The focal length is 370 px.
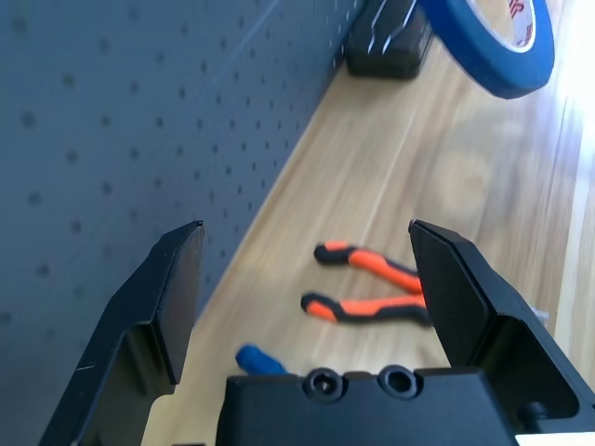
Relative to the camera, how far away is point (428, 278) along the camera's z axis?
117mm

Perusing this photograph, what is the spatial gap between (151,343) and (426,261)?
8.4cm

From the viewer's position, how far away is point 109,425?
0.217 feet

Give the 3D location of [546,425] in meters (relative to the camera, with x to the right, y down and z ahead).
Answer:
(0.043, 0.034, 0.062)

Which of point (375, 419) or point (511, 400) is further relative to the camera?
point (511, 400)

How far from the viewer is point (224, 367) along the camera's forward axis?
0.956ft

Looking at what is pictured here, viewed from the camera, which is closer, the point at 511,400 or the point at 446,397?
the point at 446,397

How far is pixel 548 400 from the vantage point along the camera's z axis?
7.1cm

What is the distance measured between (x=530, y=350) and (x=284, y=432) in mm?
55

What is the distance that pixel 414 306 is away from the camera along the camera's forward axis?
0.852ft

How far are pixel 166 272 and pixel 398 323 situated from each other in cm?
21.9

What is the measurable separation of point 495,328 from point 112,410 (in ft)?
0.27

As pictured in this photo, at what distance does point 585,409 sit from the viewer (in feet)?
0.21

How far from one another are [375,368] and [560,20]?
16.96 inches

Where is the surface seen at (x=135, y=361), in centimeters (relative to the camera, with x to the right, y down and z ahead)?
(-3.4, 2.9, 7.8)

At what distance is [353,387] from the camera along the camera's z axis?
60mm

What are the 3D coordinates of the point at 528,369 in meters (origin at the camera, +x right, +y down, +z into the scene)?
(0.049, 0.030, 0.077)

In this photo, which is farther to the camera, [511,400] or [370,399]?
[511,400]

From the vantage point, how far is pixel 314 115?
437mm

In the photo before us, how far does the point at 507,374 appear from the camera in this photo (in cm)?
8.4
